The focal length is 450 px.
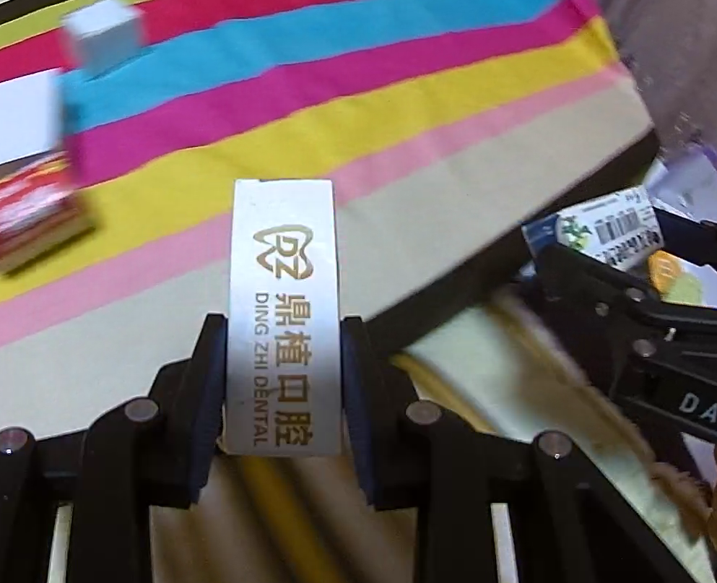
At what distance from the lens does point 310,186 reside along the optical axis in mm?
123

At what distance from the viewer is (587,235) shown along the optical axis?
157 mm

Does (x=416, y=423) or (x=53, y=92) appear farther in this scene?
(x=53, y=92)

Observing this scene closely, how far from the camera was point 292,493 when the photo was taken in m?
0.16

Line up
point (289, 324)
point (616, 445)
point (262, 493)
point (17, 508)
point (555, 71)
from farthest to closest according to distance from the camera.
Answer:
point (555, 71)
point (616, 445)
point (262, 493)
point (289, 324)
point (17, 508)

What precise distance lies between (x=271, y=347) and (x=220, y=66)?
0.22 m

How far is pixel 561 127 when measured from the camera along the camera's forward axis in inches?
12.34

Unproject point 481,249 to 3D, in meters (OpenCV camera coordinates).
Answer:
(0.070, -0.022, 0.244)

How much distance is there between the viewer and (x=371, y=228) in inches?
9.06

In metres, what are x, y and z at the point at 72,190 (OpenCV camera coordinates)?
(-0.119, -0.039, 0.156)

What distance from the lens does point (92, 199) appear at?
0.19 meters

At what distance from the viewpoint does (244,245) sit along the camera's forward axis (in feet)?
0.38

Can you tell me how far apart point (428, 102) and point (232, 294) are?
227 millimetres

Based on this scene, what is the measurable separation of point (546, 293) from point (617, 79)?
0.37m

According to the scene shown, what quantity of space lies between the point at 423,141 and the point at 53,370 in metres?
0.24

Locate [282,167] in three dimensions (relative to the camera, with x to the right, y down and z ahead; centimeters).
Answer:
(-4.0, -6.6, 23.1)

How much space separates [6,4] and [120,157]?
0.790 feet

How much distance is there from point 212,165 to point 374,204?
89 mm

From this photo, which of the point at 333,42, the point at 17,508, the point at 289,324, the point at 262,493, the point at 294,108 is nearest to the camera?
the point at 17,508

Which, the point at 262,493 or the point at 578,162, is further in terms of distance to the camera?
the point at 578,162

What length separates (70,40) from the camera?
200 mm

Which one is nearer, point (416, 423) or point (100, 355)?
point (416, 423)

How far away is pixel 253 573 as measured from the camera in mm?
140
